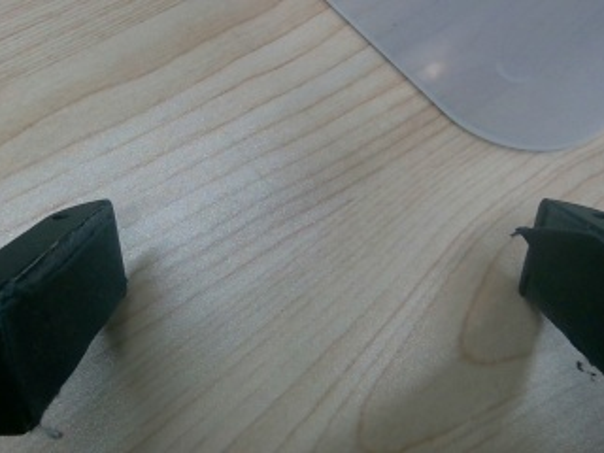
If I'm looking through this camera, how far away is the box at (533, 65)?
12 cm
Give the depth of the surface at (385, 21) relative to the camera.
13 cm
Where along the depth axis is the surface at (338, 206), counting from the camera?
11 cm
